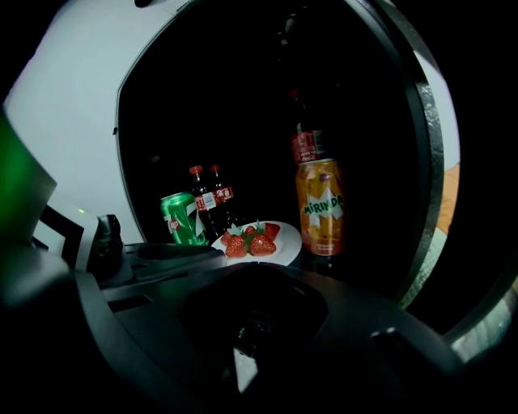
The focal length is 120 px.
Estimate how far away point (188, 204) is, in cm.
18.6
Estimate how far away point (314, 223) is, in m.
0.123
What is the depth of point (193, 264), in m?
0.091
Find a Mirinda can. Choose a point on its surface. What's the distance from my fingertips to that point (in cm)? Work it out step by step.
Where the fingertips would meet: at (252, 262), depth ~ 10.7 cm
Mirinda can: at (319, 179), depth ~ 10.8 cm
Ahead = object depth - fingertip depth = 10.8 - 10.7 = 0.1 cm
Right of the fingertips ~ 6.4 cm
Down from the fingertips ~ -7.8 cm
Total distance = sqrt(ahead**2 + right**2 + down**2) = sqrt(0.1**2 + 6.4**2 + (-7.8)**2) = 10.1 cm
